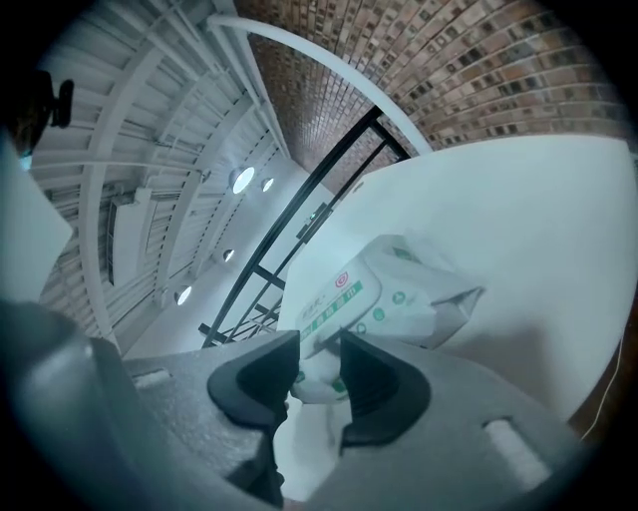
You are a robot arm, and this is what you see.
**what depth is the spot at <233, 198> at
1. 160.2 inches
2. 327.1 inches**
1. 160.2 inches

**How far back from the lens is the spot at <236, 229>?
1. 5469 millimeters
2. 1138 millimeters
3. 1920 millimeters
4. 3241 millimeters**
1. 5469 millimeters

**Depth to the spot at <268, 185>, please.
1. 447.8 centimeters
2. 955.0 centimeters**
1. 447.8 centimeters

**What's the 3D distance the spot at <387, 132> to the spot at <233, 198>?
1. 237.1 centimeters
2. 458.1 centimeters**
2. 458.1 centimeters

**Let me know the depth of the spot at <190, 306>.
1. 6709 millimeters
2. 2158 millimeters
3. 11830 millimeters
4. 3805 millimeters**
4. 3805 millimeters

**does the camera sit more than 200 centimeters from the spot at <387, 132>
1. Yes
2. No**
2. No

